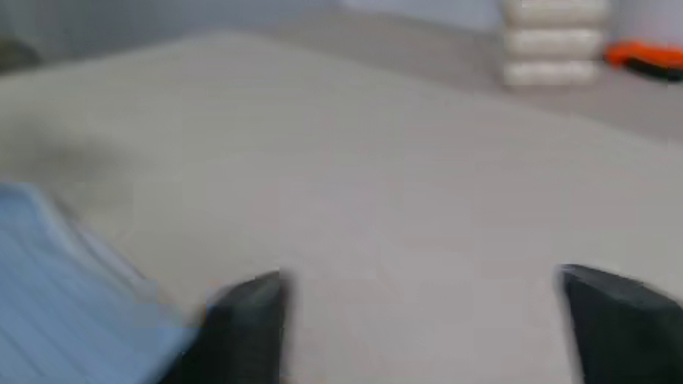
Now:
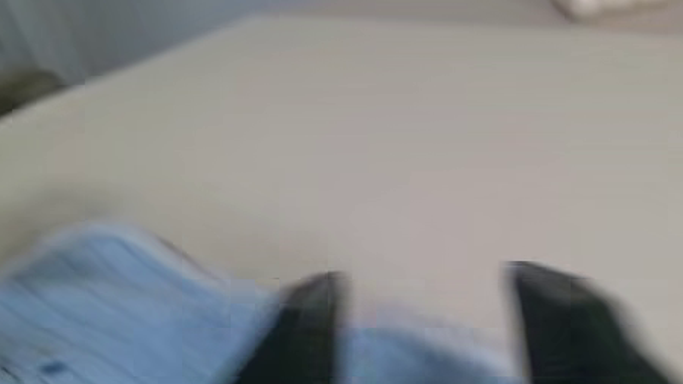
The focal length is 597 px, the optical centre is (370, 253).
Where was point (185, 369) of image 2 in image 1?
[66, 348]
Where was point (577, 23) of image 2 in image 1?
[511, 92]
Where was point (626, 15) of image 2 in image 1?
[553, 93]
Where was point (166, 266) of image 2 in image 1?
[77, 254]
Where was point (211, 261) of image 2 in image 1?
[121, 257]
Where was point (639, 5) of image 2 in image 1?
[567, 85]
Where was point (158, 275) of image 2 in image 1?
[67, 261]
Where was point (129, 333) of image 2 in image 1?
[25, 309]
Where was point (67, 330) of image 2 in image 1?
out of view
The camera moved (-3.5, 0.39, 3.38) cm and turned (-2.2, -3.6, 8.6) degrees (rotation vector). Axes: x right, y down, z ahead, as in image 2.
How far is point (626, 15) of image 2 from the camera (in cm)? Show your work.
Same point in image 1: (553, 93)
Lens distortion: small
Corrected for the turn = (553, 93) rotated by (2.2, 3.6, -8.6) degrees = (568, 35)
Shift in x = 568 - 626 = -58 px
Pixels from centre = 568 - 370 = 198 px
Depth = (focal length * move right - pixels from centre * move ahead) / shift = (597 * (-3.5) - 198 * 3.38) / (-58) = (-2089.5 - 669.24) / (-58) = -2758.74 / (-58) = 47.6 cm
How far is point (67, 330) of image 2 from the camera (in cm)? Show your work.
Same point in image 1: out of view, so can't triangulate
Depth by eye ≈ 25.2 cm
